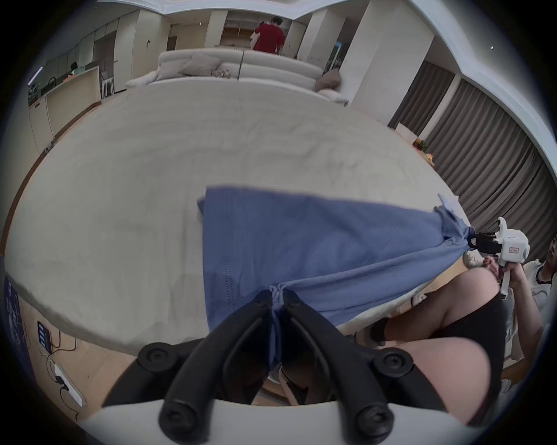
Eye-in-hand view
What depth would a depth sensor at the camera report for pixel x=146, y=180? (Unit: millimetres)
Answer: around 158 mm
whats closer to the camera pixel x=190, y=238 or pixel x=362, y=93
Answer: pixel x=190, y=238
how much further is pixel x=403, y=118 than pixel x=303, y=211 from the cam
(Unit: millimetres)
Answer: around 2320 mm
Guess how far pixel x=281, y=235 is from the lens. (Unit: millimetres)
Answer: around 160 mm
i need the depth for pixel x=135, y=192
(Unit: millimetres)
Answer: around 144 mm
